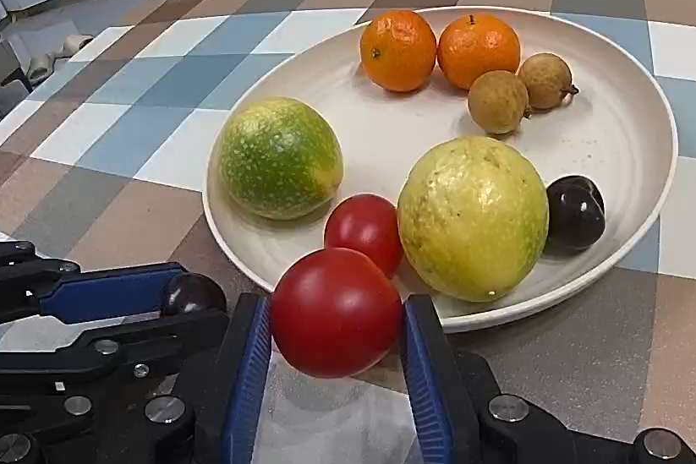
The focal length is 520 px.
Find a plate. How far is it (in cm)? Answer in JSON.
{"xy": [631, 101], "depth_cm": 22.1}
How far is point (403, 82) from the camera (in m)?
0.281
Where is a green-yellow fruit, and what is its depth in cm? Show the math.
Position in the image: (280, 158)
Endpoints: (219, 135), (340, 185)
Size in the image = √((340 - 219)² + (185 - 135)²) = 131 px
Actual size ≈ 5.7 cm
Depth = focal length × actual size / size in the image = 520 × 5.7 / 131 = 22.6 cm
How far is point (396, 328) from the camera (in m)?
0.125
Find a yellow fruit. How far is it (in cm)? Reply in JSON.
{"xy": [472, 217], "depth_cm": 15.5}
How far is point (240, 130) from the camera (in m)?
0.216
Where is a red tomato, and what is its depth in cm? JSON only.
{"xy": [337, 310], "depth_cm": 11.9}
